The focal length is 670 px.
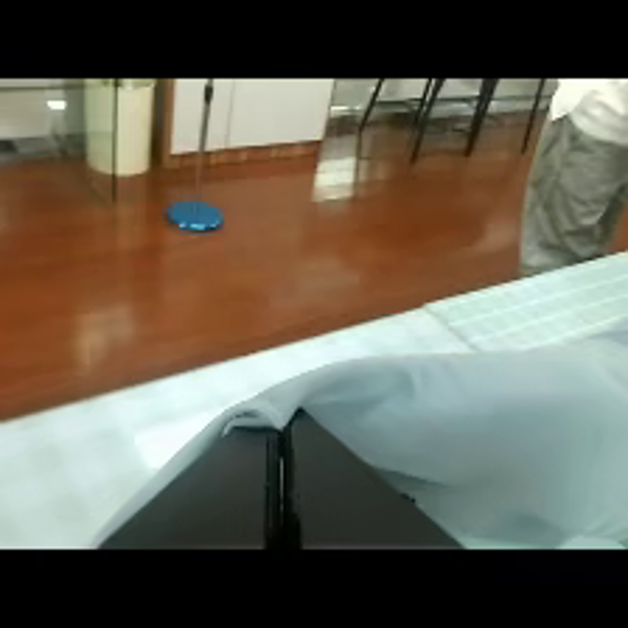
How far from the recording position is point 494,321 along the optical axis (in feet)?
3.981

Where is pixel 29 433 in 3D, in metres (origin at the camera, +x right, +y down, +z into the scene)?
(-0.326, 0.134, 0.834)

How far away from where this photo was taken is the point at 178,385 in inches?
37.37

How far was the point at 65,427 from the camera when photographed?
850mm

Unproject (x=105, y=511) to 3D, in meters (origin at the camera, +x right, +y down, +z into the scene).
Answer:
(-0.214, 0.214, 0.770)

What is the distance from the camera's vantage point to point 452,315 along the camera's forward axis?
1.204m

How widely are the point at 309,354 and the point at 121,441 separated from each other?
33.2 cm

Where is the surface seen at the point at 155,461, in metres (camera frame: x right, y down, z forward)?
(-0.170, 0.170, 0.839)

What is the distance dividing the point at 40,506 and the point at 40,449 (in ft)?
0.264

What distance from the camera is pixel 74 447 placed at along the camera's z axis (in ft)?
2.726

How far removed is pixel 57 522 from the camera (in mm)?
748

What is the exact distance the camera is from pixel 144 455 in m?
0.843

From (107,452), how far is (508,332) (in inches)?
28.43

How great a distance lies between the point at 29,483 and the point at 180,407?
218 mm

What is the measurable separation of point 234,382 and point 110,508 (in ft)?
0.887

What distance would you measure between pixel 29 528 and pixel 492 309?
34.01 inches

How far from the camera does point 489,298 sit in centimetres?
127.1

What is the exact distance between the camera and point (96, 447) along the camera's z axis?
83.7cm
